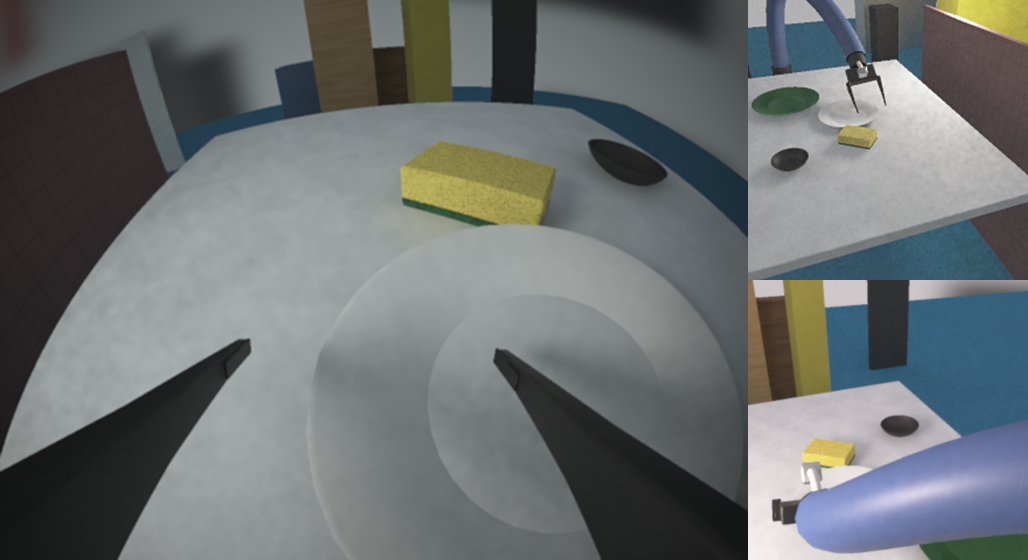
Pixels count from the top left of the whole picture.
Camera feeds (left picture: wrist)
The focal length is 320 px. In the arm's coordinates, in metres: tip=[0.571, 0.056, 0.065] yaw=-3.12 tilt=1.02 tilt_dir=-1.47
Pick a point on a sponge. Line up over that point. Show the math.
Sponge: at (477, 186)
Spot straight below the gripper: (375, 371)
Error right in the picture ≈ 0.064 m
Error up in the picture ≈ 0.116 m
Picture right, in the arm's axes = (cos(yaw), sin(yaw)) = (cos(-3.12), sin(-3.12)) = (-1.000, -0.022)
Picture up, in the arm's axes = (-sin(yaw), cos(yaw)) = (0.022, -1.000)
Move = error right · picture right + error up · picture up = 0.064 · (-1.000, -0.022) + 0.116 · (0.022, -1.000) = (-0.061, -0.117) m
Goal = tip + move = (0.571, 0.056) + (-0.061, -0.117) = (0.510, -0.061) m
Length of the move = √((-0.061)² + (-0.117)²) = 0.132 m
Lined up to begin with (within 0.02 m)? 0.132 ≥ 0.02, so no
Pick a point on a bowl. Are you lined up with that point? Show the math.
Bowl: at (626, 160)
Spot straight below the gripper: (375, 371)
Error right in the picture ≈ 0.298 m
Error up in the picture ≈ 0.244 m
Picture right, in the arm's axes = (cos(yaw), sin(yaw)) = (cos(-3.12), sin(-3.12)) = (-1.000, -0.022)
Picture up, in the arm's axes = (-sin(yaw), cos(yaw)) = (0.022, -1.000)
Move = error right · picture right + error up · picture up = 0.298 · (-1.000, -0.022) + 0.244 · (0.022, -1.000) = (-0.293, -0.251) m
Goal = tip + move = (0.571, 0.056) + (-0.293, -0.251) = (0.278, -0.195) m
Length of the move = √((-0.293)² + (-0.251)²) = 0.386 m
Lined up (within 0.02 m)? 0.386 ≥ 0.02, so no
